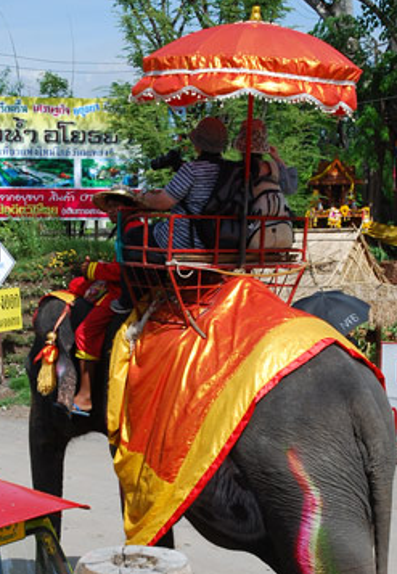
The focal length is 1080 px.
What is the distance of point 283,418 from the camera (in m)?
4.99

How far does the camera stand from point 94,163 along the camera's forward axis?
2129 cm

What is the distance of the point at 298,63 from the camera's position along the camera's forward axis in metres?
5.37

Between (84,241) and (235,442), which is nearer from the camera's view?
(235,442)

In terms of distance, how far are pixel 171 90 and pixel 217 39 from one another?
0.34 metres

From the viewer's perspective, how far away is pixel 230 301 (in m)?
5.44

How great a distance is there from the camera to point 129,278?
19.4ft

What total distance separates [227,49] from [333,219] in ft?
48.1

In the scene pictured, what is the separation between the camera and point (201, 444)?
506 centimetres

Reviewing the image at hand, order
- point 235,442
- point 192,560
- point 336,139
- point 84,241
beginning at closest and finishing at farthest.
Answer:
point 235,442
point 192,560
point 84,241
point 336,139

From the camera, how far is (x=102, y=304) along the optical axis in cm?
621

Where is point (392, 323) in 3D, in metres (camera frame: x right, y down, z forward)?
(2.68, 0.51, 14.94)

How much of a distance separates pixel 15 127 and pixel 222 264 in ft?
51.5

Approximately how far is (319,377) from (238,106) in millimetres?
11609

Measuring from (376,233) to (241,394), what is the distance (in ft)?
50.0

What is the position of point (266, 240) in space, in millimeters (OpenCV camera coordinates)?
(363, -250, 5838)

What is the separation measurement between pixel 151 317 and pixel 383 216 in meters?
17.9

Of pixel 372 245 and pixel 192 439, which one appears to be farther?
pixel 372 245

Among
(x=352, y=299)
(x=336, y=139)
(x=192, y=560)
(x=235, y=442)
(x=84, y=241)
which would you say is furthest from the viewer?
(x=336, y=139)

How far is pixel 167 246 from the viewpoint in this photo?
5565 mm

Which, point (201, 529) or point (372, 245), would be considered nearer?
point (201, 529)

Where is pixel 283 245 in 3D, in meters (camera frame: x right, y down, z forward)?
(0.46, -0.23, 5.92)

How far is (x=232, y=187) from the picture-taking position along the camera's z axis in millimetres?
5796
